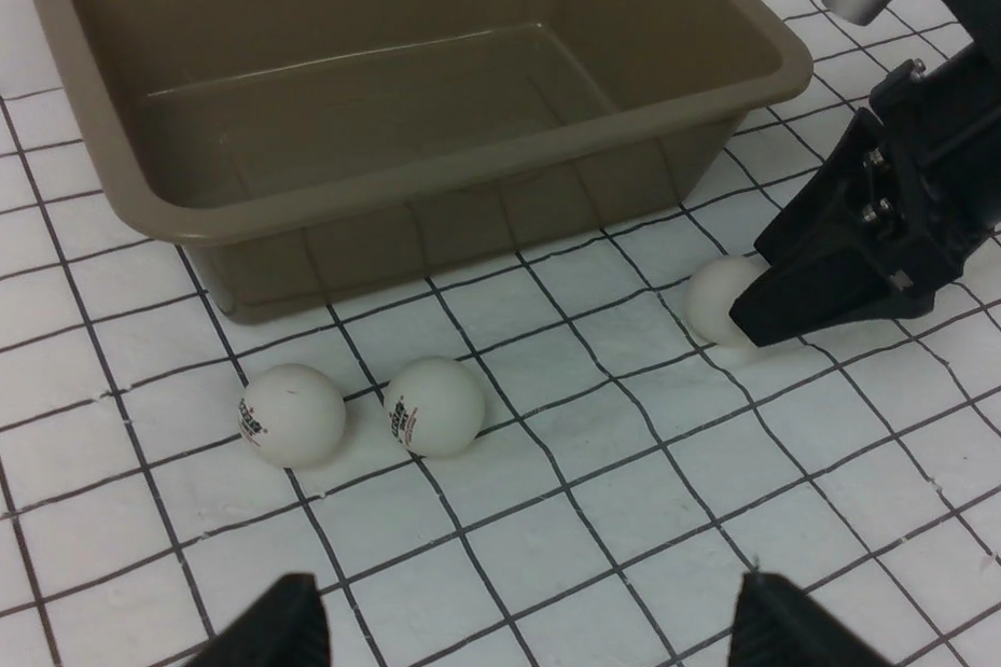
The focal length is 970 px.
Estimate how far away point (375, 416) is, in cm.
40.8
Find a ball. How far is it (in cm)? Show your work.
Location: (293, 414)
Opposite edges: (239, 416), (346, 416)
Size in pixels = 346 - 239 = 107 px
Physical size ≈ 3.9 cm
Depth = focal length × physical size / size in pixels = 970 × 3.9 / 107 = 35.4 cm
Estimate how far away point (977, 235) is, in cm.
35.3
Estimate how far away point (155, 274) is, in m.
0.441
